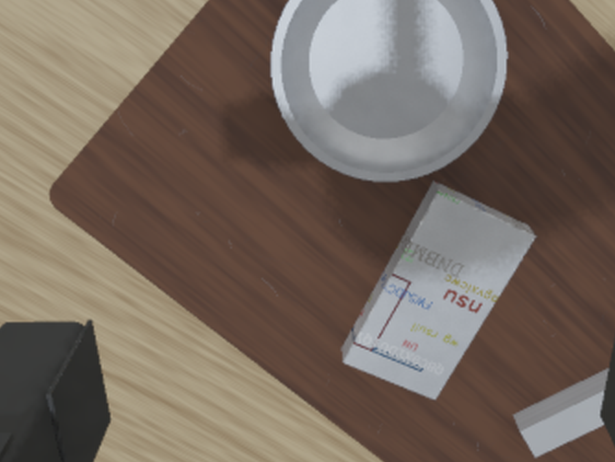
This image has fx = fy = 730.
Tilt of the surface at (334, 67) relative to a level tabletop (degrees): 0
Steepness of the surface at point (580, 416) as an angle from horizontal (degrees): 0
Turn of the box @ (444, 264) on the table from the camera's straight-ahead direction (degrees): 23
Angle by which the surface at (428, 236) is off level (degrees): 1
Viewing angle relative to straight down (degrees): 21
